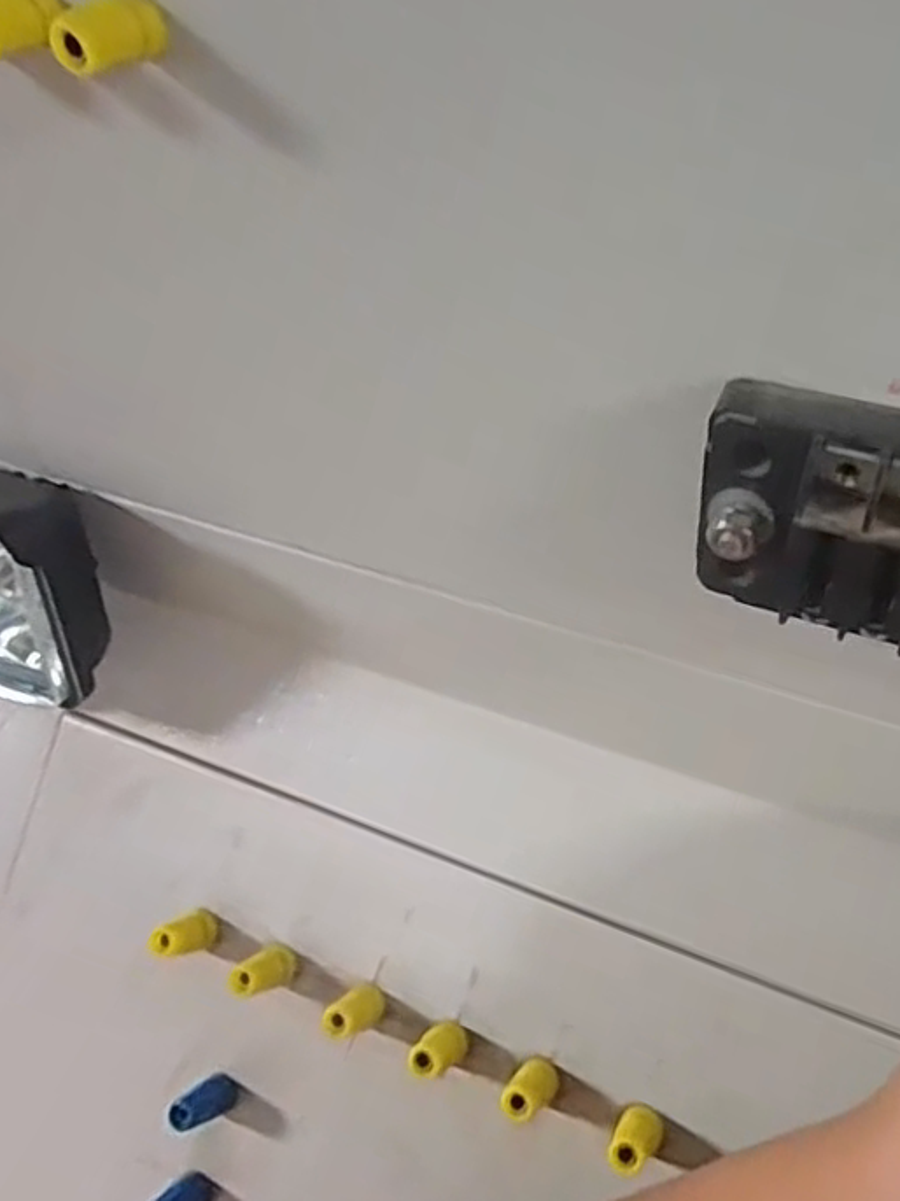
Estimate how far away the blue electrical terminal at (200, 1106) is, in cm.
32.4
